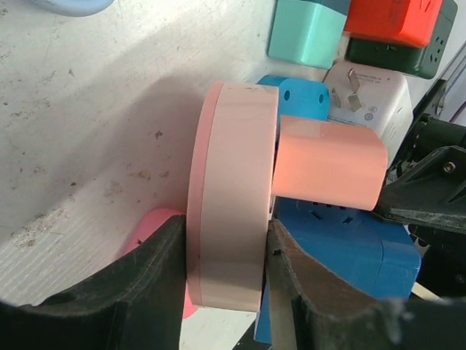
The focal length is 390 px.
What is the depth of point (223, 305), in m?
0.150
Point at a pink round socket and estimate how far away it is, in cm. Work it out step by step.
Pixel: (212, 98)
Endpoints: (190, 298), (210, 86)
Size in pixels = sqrt((210 - 190)**2 + (298 - 86)**2) = 213 px
Actual size ~ 8.1 cm
Depth = focal length * actual size / size in pixels = 390 * 8.1 / 213 = 14.8 cm
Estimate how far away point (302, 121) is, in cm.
16.5
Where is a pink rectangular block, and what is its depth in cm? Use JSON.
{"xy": [332, 158], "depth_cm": 14.6}
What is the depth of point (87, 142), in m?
0.155
